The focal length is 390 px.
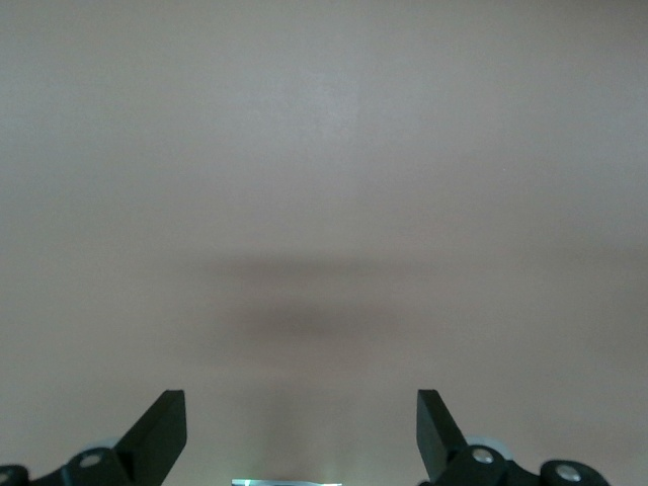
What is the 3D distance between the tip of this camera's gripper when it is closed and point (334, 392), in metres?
0.516

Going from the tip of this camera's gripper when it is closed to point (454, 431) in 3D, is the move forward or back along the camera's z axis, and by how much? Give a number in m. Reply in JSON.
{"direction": "back", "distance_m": 0.048}

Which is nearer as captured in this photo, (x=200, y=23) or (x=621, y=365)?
(x=200, y=23)

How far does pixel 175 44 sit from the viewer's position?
1.796ft

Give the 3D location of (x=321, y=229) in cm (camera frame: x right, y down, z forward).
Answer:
(-0.9, -2.7, 59.7)

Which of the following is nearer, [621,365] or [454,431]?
[454,431]

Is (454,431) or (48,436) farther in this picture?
(48,436)

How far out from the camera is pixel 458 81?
21.98 inches

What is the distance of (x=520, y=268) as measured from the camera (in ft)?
2.002

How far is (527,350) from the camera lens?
0.636m

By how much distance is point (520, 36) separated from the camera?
0.547m

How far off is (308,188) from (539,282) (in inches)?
15.37

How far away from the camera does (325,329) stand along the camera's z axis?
0.628 m

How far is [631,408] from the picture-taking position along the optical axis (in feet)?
2.150

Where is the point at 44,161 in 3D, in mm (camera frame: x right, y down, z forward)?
(-420, -128, 577)

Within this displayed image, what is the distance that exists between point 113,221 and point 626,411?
2.919 ft

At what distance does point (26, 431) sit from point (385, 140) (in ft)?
2.496

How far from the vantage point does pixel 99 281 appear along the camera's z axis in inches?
24.08

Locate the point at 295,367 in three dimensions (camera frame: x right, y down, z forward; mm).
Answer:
(-52, 195, 640)

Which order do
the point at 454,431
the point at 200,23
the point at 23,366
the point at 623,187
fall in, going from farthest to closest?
the point at 23,366, the point at 623,187, the point at 200,23, the point at 454,431

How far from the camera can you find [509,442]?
0.667 m

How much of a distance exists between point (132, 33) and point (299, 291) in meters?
0.439

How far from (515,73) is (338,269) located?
0.383 metres

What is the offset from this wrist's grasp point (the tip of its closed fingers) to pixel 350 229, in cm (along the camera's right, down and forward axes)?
(4.6, -9.0, 43.3)

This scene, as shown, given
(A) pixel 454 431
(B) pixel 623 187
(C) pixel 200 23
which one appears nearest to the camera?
(A) pixel 454 431

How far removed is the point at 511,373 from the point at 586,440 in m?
0.189

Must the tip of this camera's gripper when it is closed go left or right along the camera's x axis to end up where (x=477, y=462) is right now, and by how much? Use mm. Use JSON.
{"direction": "right", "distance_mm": 50}
